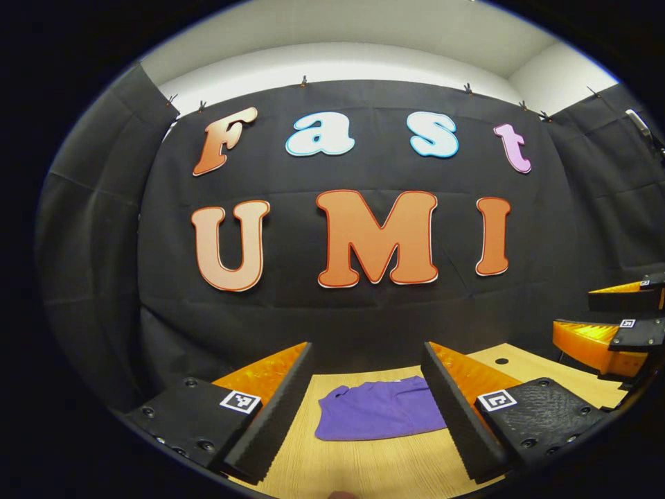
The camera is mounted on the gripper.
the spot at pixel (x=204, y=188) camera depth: 74.0 centimetres
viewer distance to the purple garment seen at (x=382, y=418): 42.8 centimetres
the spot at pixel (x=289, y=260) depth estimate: 70.7 centimetres
